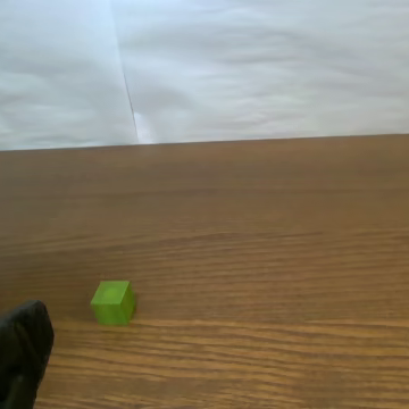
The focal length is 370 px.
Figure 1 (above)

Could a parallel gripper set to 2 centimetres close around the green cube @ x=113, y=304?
nope
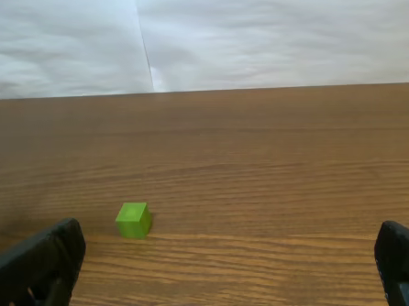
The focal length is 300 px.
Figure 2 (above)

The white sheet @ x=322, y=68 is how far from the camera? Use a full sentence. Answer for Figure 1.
Measured from the camera, the white sheet @ x=322, y=68 is 56.2 centimetres away.
